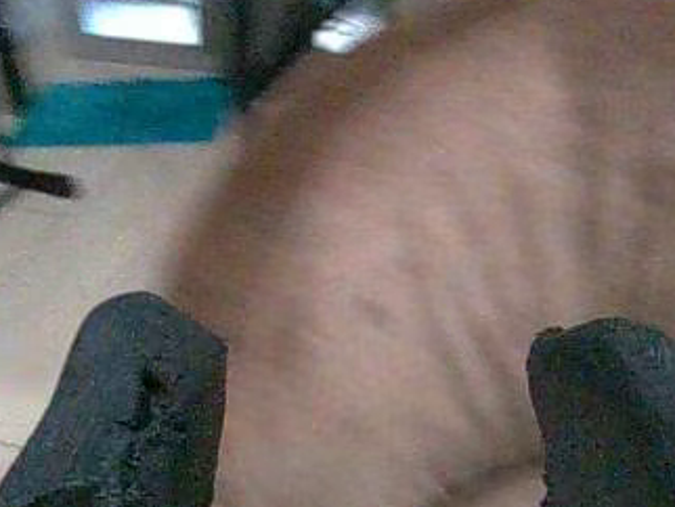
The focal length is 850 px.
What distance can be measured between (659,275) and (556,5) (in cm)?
19.5

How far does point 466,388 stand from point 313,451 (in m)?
0.12

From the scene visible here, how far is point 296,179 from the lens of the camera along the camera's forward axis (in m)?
0.51

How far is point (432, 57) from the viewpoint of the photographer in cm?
55.6

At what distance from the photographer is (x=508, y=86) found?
0.56 m

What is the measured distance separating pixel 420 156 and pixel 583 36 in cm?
14.5

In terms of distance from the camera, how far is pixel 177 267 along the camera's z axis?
0.52 m

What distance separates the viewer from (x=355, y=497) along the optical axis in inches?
20.45

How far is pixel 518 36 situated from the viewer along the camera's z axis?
56.9 cm

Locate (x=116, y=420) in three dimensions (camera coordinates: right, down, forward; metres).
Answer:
(-0.018, 0.014, 0.070)

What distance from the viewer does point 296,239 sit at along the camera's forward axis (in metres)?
0.49

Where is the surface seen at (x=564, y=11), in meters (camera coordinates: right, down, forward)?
(0.153, -0.163, 0.575)

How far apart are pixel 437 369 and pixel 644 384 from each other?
1.551 ft

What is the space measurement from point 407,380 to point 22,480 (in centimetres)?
47.2

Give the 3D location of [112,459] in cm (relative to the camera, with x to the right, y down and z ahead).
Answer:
(-1.8, 1.7, 6.7)

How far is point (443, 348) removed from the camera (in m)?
0.55

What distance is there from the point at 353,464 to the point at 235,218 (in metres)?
0.16

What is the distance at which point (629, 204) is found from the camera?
568 millimetres
